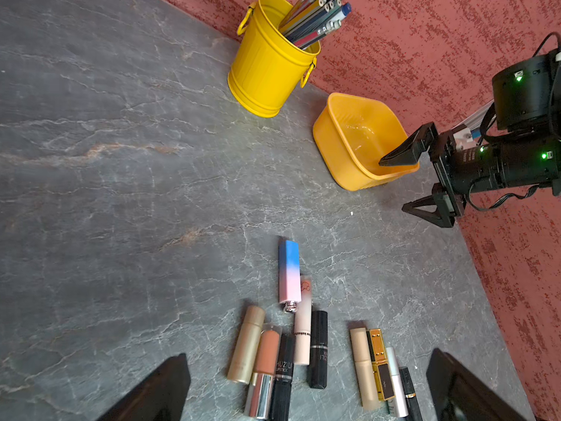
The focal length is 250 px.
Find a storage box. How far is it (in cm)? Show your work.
Pixel: (337, 163)
Endpoints: (341, 93), (380, 184)
Span in the image = √((380 − 341)² + (184 − 93)²) = 99 px
Real span ≈ 17.1 cm
Depth = focal length × real span ÷ span in the image = 250 × 17.1 ÷ 99 = 43.2 cm
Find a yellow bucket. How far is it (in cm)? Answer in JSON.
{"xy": [267, 74], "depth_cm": 34.8}
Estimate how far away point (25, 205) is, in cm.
19.9
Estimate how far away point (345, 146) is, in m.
0.405
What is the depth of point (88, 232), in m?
0.216
